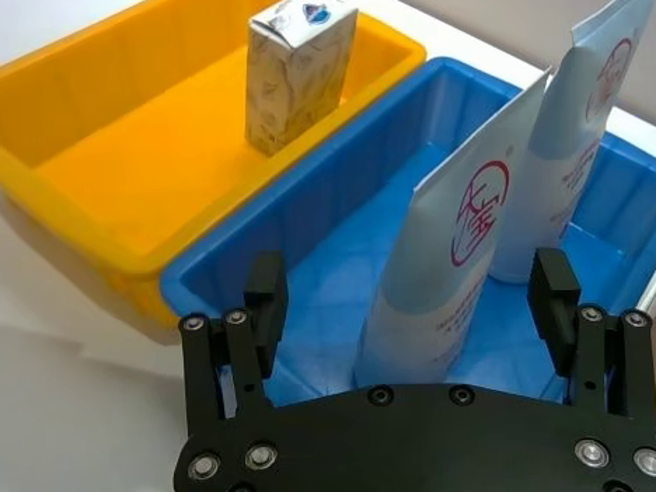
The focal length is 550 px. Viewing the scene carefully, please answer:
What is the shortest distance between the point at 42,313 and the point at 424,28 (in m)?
0.40

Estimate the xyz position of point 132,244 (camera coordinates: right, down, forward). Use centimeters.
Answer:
(-12.6, -0.1, 36.7)

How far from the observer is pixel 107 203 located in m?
0.39

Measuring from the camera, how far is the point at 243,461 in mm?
115

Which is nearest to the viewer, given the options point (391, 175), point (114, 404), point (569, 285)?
point (569, 285)

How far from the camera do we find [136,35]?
0.41m

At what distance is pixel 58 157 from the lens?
40.6 cm

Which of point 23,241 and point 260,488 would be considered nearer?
point 260,488

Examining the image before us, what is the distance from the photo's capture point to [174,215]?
15.07 inches

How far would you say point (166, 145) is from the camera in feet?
1.38

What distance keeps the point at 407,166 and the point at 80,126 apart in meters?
0.24

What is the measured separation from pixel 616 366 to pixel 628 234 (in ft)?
0.82

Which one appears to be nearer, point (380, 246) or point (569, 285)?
point (569, 285)

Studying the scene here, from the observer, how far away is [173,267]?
27.3cm

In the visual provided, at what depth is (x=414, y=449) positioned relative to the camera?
4.43 inches

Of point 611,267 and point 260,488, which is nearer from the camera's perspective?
point 260,488

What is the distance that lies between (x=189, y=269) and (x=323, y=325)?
9.7cm

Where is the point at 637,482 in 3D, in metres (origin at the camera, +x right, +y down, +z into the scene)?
(0.059, 0.045, 0.099)

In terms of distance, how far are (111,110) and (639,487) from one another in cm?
41.8

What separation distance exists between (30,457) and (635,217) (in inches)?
14.84

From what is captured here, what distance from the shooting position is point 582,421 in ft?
0.37

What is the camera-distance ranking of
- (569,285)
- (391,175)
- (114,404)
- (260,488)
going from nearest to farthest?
(260,488) < (569,285) < (114,404) < (391,175)

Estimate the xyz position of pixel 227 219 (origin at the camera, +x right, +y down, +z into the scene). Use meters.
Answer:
(-0.052, -0.014, 0.292)
